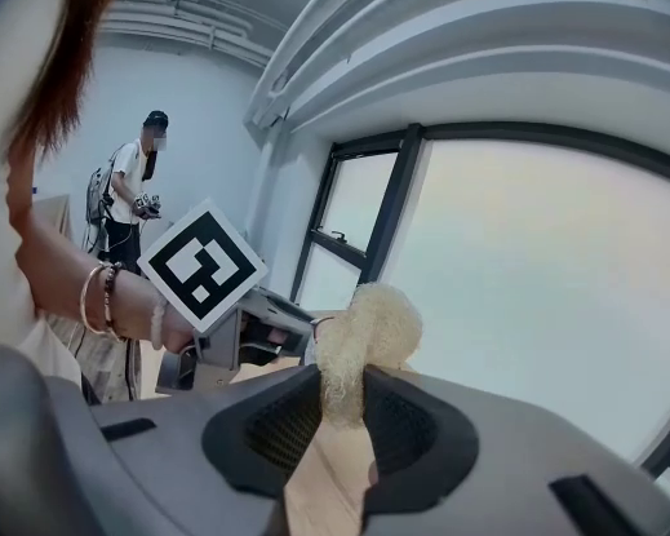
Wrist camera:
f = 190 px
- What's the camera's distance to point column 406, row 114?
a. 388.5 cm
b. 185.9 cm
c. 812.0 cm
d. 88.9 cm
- d. 88.9 cm
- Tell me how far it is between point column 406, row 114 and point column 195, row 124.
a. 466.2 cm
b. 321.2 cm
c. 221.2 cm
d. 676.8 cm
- c. 221.2 cm
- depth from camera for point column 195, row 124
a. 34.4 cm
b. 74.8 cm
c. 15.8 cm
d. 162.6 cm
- d. 162.6 cm
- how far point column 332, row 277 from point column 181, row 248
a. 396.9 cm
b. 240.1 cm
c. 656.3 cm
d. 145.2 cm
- d. 145.2 cm
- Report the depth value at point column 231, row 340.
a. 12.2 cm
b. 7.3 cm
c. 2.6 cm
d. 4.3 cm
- a. 12.2 cm
